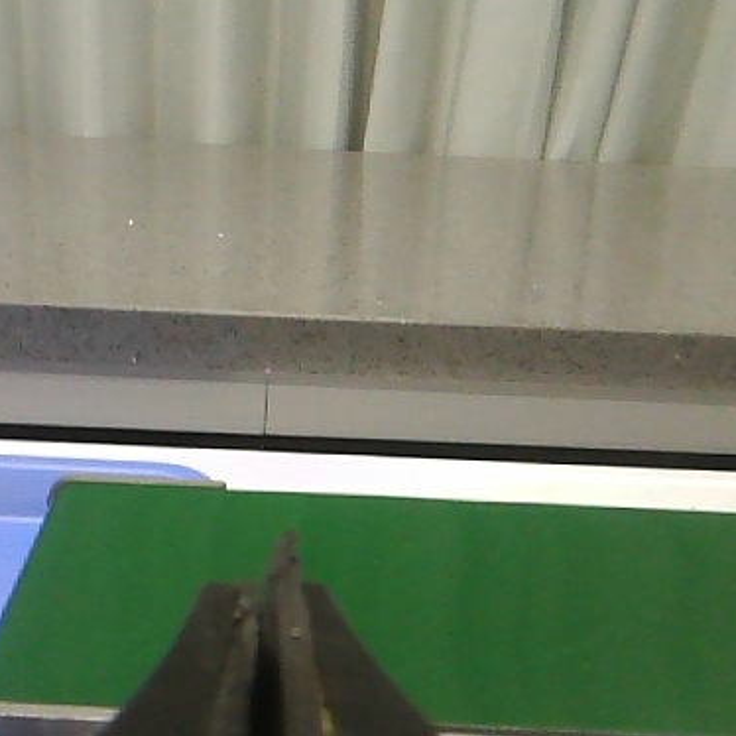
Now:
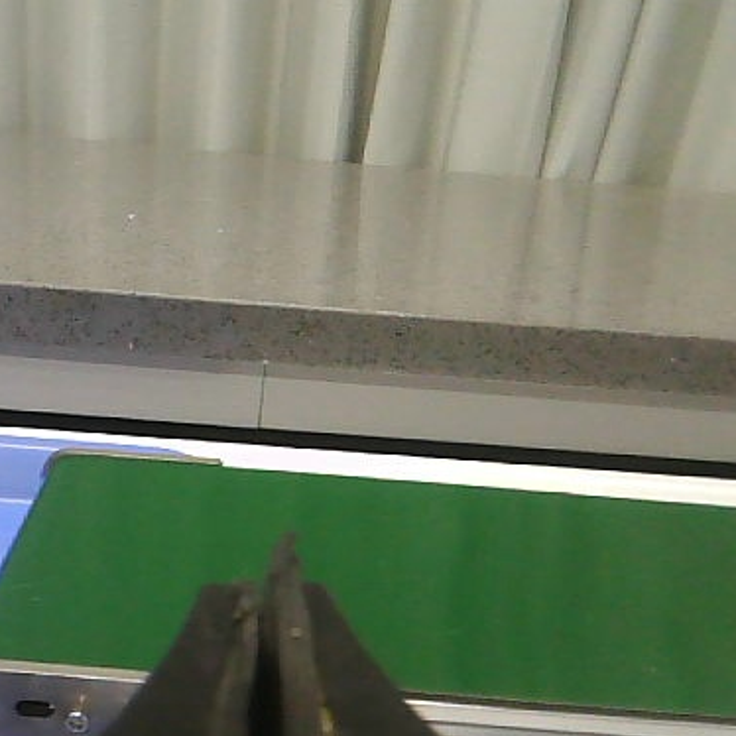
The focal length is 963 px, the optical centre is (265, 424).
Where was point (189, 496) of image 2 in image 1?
[194, 522]
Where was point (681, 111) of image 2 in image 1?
[686, 87]
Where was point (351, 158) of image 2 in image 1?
[351, 146]
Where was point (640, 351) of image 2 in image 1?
[644, 349]
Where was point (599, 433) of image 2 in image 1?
[604, 431]
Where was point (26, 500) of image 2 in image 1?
[34, 522]
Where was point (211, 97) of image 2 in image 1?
[209, 89]
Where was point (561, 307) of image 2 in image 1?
[564, 305]
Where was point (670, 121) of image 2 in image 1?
[674, 97]
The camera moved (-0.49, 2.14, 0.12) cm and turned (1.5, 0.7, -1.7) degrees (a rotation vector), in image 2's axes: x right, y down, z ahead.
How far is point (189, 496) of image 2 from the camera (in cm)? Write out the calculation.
Match in image 1: (194, 522)
Lens distortion: small
With the camera's turn undone = (194, 522) rotated by (-1.5, -0.7, 1.7) degrees = (179, 545)
Parallax in y = 545 - 496 = 49 px
Pixels from centre = 545 - 424 = 121 px
Depth = (focal length * move down - pixels from centre * move ahead) / parallax = (963 * 2.14 - 121 * 0.12) / 49 = (2060.82 - 14.52) / 49 = 2046.3 / 49 = 41.8 cm
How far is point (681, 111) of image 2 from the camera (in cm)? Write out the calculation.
Match in image 1: (686, 87)
Lens distortion: small
With the camera's turn undone = (686, 87) rotated by (-1.5, -0.7, 1.7) degrees = (678, 129)
Parallax in y = 129 - 111 = 18 px
Pixels from centre = 129 - 424 = -295 px
Depth = (focal length * move down - pixels from centre * move ahead) / parallax = (963 * 2.14 - (-295) * 0.12) / 18 = (2060.82 - (-35.4)) / 18 = 2096.22 / 18 = 116.5 cm
